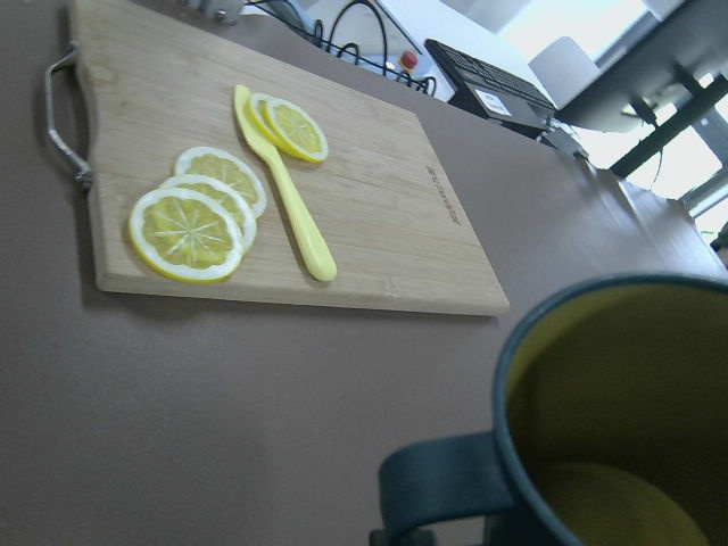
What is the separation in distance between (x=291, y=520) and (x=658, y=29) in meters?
0.83

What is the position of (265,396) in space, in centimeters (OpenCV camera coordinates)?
(-5.2, 6.3, 27.9)

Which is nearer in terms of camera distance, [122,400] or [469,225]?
[122,400]

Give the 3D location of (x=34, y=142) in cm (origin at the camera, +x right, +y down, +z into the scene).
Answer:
(-17.5, -7.1, 28.0)

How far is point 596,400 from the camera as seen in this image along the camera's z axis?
0.507 ft

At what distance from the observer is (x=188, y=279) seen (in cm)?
26.2

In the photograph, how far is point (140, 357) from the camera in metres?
0.25

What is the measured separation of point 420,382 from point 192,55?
0.930ft

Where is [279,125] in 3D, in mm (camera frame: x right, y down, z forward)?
(-60, -106, 373)

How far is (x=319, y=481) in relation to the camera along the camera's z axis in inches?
10.64

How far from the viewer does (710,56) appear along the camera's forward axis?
0.94 metres

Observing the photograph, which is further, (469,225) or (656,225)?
(656,225)

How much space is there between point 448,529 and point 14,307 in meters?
0.25

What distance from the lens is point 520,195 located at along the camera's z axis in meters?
0.66

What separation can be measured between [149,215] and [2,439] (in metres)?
0.12

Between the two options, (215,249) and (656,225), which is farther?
(656,225)

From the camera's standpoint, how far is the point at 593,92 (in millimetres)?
844

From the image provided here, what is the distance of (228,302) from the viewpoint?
29.8 centimetres

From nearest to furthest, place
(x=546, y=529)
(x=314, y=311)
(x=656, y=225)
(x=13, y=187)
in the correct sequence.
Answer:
1. (x=546, y=529)
2. (x=13, y=187)
3. (x=314, y=311)
4. (x=656, y=225)

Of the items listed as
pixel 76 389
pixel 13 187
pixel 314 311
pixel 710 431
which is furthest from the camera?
pixel 314 311

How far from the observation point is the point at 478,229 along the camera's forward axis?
540mm

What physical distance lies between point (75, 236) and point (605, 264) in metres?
0.65

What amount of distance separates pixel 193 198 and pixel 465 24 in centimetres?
133.2
